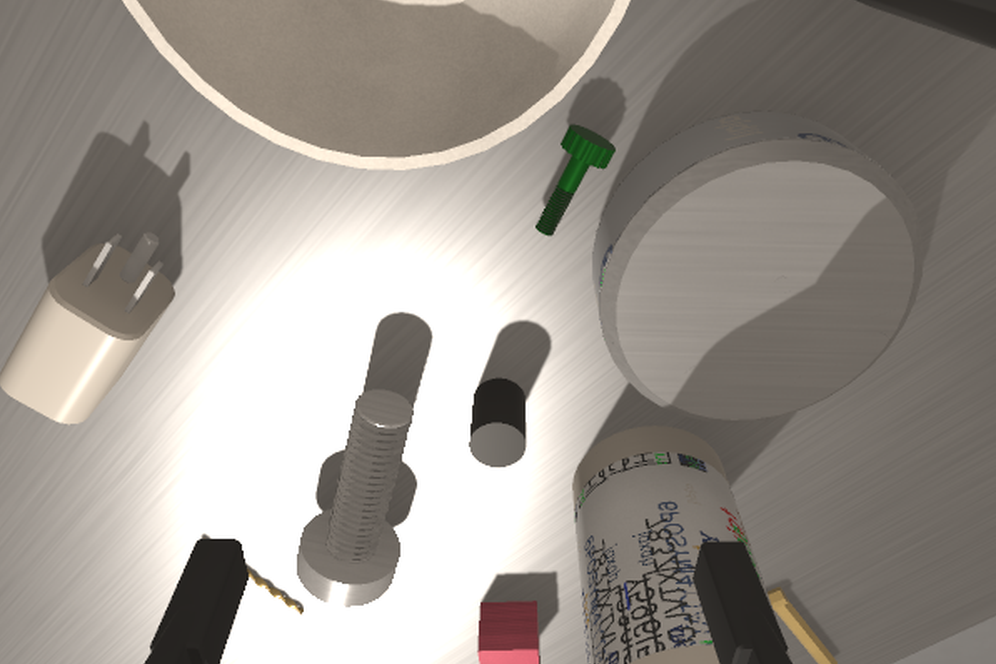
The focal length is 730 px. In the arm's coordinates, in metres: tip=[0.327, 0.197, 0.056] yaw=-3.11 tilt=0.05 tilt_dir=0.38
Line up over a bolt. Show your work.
Bolt: at (583, 154)
Going straight down, the gripper lands at: (491, 289)
Gap right in the image ≈ 0.025 m
Gap up in the image ≈ 0.048 m
Image right, in the arm's axes = (cos(yaw), sin(yaw)) = (cos(-3.11), sin(-3.11)) = (-1.000, -0.032)
Image up, in the arm's axes = (-sin(yaw), cos(yaw)) = (0.032, -1.000)
Move = gap right * image right + gap up * image up = 0.025 * (-1.000, -0.032) + 0.048 * (0.032, -1.000) = (-0.023, -0.049) m
Target = tip + move = (0.327, 0.197) + (-0.023, -0.049) = (0.304, 0.148) m
Length of the move = sqrt((-0.023)^2 + (-0.049)^2) = 0.054 m
Already lined up (within 0.02 m)? 0.054 >= 0.02, so no
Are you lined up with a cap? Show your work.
Cap: at (498, 422)
Going straight down, the gripper lands at: (491, 289)
Gap right in the image ≈ 0.004 m
Gap up in the image ≈ -0.033 m
Image right, in the arm's axes = (cos(yaw), sin(yaw)) = (cos(-3.11), sin(-3.11)) = (-1.000, -0.032)
Image up, in the arm's axes = (-sin(yaw), cos(yaw)) = (0.032, -1.000)
Move = gap right * image right + gap up * image up = 0.004 * (-1.000, -0.032) + (-0.033) * (0.032, -1.000) = (-0.005, 0.033) m
Target = tip + move = (0.327, 0.197) + (-0.005, 0.033) = (0.322, 0.230) m
Length of the move = sqrt((-0.005)^2 + 0.033^2) = 0.033 m
Lined up (within 0.02 m)? 0.033 >= 0.02, so no
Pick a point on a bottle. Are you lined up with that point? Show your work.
Bottle: at (658, 616)
Going straight down, the gripper lands at: (491, 289)
Gap right in the image ≈ 0.048 m
Gap up in the image ≈ -0.055 m
Image right, in the arm's axes = (cos(yaw), sin(yaw)) = (cos(-3.11), sin(-3.11)) = (-1.000, -0.032)
Image up, in the arm's axes = (-sin(yaw), cos(yaw)) = (0.032, -1.000)
Move = gap right * image right + gap up * image up = 0.048 * (-1.000, -0.032) + (-0.055) * (0.032, -1.000) = (-0.050, 0.053) m
Target = tip + move = (0.327, 0.197) + (-0.050, 0.053) = (0.277, 0.250) m
Length of the move = sqrt((-0.050)^2 + 0.053^2) = 0.073 m
Lined up (within 0.02 m)? 0.073 >= 0.02, so no
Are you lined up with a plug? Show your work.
Plug: at (87, 329)
Going straight down, the gripper lands at: (491, 289)
Gap right in the image ≈ -0.111 m
Gap up in the image ≈ 0.004 m
Image right, in the arm's axes = (cos(yaw), sin(yaw)) = (cos(-3.11), sin(-3.11)) = (-1.000, -0.032)
Image up, in the arm's axes = (-sin(yaw), cos(yaw)) = (0.032, -1.000)
Move = gap right * image right + gap up * image up = -0.111 * (-1.000, -0.032) + 0.004 * (0.032, -1.000) = (0.111, 0.000) m
Target = tip + move = (0.327, 0.197) + (0.111, 0.000) = (0.438, 0.197) m
Length of the move = sqrt(0.111^2 + 0.000^2) = 0.111 m
Lined up (within 0.02 m)? 0.111 >= 0.02, so no
